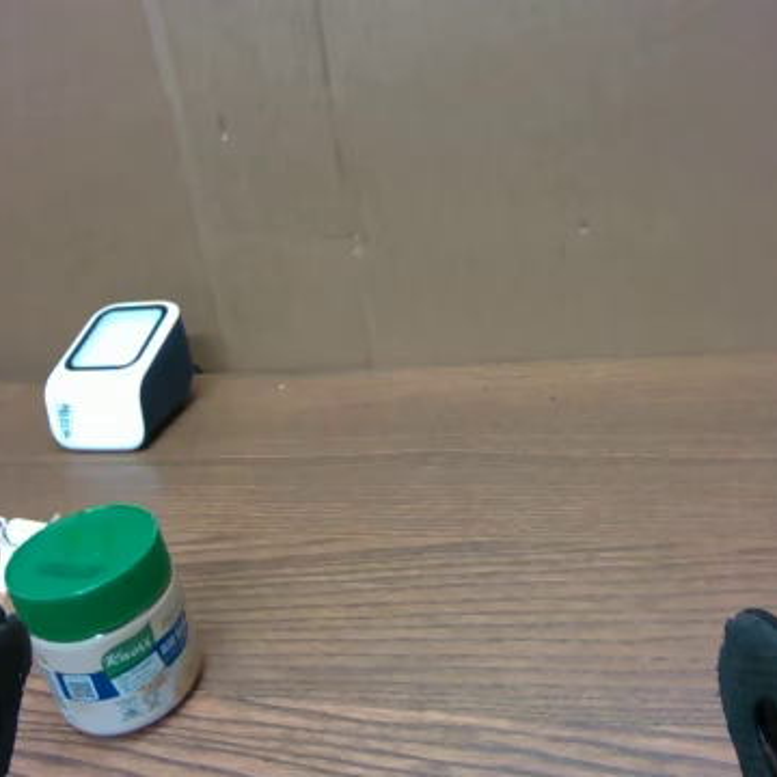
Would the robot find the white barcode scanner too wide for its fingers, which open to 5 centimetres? yes
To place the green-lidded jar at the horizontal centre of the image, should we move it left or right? right
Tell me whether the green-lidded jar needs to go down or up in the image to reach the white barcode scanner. up
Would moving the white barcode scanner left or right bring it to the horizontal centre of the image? right
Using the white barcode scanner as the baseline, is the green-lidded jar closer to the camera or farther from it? closer
